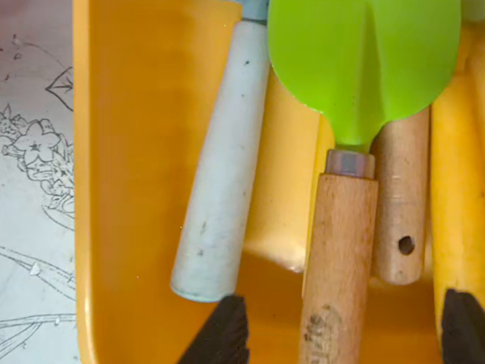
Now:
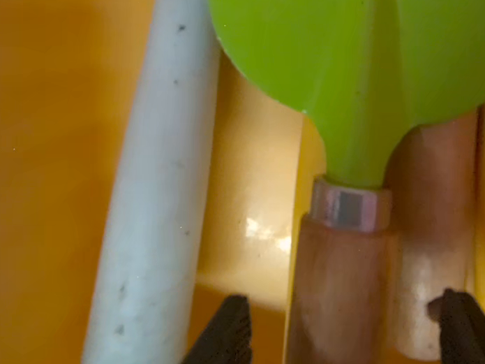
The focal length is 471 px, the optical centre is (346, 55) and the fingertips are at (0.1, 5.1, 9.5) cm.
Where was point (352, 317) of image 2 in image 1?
[350, 224]
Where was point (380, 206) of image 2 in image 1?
[367, 162]
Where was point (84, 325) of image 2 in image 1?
[175, 251]
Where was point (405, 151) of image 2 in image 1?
[383, 137]
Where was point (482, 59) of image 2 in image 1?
[422, 76]
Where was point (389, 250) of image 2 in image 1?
[373, 188]
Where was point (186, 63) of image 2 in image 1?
[249, 84]
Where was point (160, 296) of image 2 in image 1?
[227, 233]
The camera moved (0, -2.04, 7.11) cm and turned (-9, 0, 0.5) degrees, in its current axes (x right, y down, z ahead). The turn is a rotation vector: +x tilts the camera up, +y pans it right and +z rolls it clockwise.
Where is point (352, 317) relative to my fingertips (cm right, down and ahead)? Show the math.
Same point in image 1: (350, 224)
Lens distortion: small
Without the rotation = (350, 224) rotated by (9, 0, -0.5) degrees = (351, 144)
Disparity in y = 144 − 317 = -173 px
Pixels from centre = 144 − 55 = 89 px
Depth = (focal length × move down − pixels from centre × move ahead) ÷ disparity = (471 × (-2.04) − 89 × 7.11) ÷ (-173) = (-960.84 − 632.79) ÷ (-173) = -1593.63 ÷ (-173) = 9.2 cm
Right of the camera ≈ 0.1 cm
Down from the camera ≈ 4.8 cm
Offset = (right, down, depth) − fingertips = (0.1, 4.8, 9.2) − (0.1, 5.1, 9.5) = (0.0, -0.3, -0.3) cm
Between the fingers? yes
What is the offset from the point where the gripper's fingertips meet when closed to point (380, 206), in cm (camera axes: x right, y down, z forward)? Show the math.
Same point in image 1: (367, 162)
Lens distortion: small
Without the rotation = (367, 162) rotated by (9, 0, -0.5) degrees = (367, 86)
Disparity in y = 86 − 206 = -120 px
Pixels from centre = 86 − 55 = 31 px
Depth = (focal length × move down − pixels from centre × move ahead) ÷ disparity = (471 × (-2.04) − 31 × 7.11) ÷ (-120) = (-960.84 − 220.41) ÷ (-120) = -1181.25 ÷ (-120) = 9.8 cm
Right of the camera ≈ 0.7 cm
Down from the camera ≈ 2.9 cm
Offset = (right, down, depth) − fingertips = (0.7, 2.9, 9.8) − (0.1, 5.1, 9.5) = (0.6, -2.2, 0.3) cm
Between the fingers? maybe
